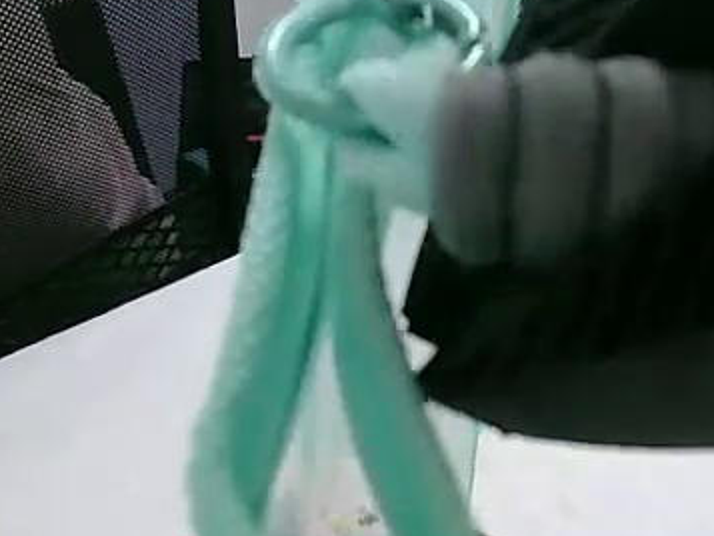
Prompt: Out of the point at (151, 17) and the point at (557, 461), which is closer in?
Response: The point at (557, 461).

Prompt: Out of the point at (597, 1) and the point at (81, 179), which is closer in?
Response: The point at (597, 1).

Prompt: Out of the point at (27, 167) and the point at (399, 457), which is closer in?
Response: The point at (399, 457).

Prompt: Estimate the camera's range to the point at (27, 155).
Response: 71.4 centimeters.

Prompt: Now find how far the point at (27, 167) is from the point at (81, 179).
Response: 4.1 centimeters.

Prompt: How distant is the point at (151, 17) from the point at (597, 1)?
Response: 67.8 centimeters.

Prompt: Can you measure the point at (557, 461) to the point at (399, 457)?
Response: 28.4 centimeters.

